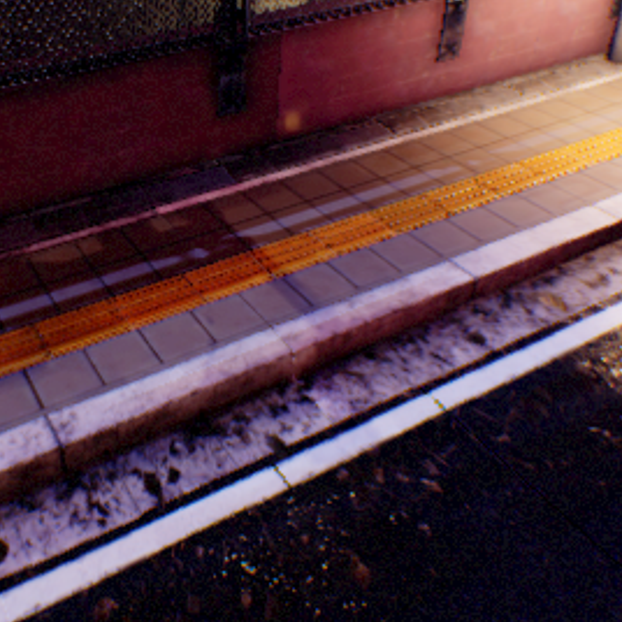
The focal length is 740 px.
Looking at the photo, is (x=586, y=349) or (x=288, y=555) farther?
(x=586, y=349)

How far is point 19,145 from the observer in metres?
4.75

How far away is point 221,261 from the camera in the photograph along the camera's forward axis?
4.89 meters

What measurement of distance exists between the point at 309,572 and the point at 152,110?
3.31 metres

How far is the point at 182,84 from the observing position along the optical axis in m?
5.28

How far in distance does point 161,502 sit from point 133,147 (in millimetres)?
2755

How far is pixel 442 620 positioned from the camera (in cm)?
347

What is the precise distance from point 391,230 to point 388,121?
1.70 meters

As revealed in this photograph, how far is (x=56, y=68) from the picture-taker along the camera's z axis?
174 inches

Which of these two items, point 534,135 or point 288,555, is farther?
point 534,135

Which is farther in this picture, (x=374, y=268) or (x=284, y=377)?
(x=374, y=268)

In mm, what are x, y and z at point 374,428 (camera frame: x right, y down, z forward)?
(290, 583, 4230)

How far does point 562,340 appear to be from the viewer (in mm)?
4946

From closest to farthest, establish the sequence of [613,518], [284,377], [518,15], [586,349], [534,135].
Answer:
1. [613,518]
2. [284,377]
3. [586,349]
4. [534,135]
5. [518,15]

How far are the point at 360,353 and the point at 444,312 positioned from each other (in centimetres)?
69

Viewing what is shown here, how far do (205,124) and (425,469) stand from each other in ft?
9.94

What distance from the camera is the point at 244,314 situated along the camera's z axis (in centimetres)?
450

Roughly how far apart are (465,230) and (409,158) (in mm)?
1065

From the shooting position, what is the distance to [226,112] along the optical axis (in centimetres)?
558

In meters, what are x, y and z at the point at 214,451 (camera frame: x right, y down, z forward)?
(-0.53, 0.70, 3.96)

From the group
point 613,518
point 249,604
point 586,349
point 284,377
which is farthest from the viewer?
point 586,349

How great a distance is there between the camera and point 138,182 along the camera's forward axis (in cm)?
550

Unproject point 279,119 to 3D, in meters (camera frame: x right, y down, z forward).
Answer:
(-0.28, -1.60, 6.06)
